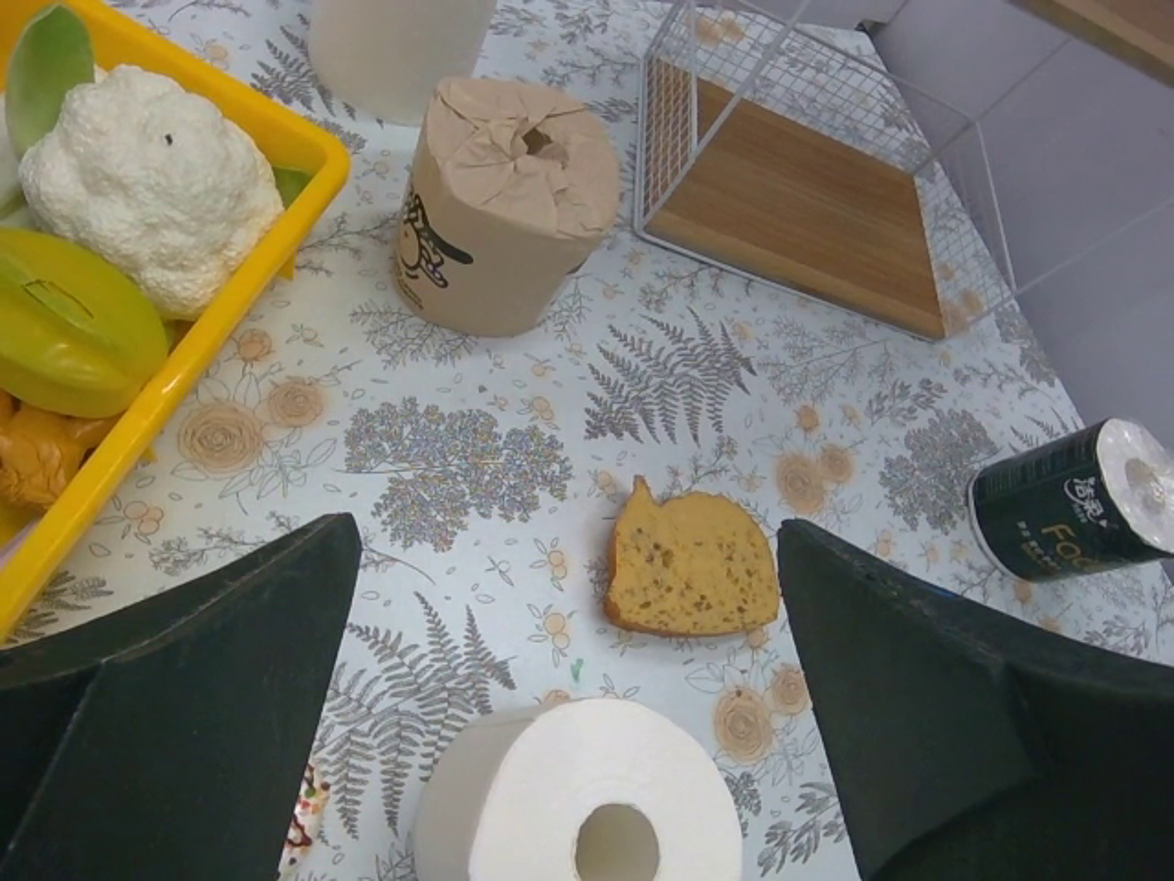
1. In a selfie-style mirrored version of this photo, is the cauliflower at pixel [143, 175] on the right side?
yes
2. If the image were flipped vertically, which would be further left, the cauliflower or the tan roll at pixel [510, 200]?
the cauliflower
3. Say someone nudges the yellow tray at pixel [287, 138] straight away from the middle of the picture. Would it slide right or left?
left
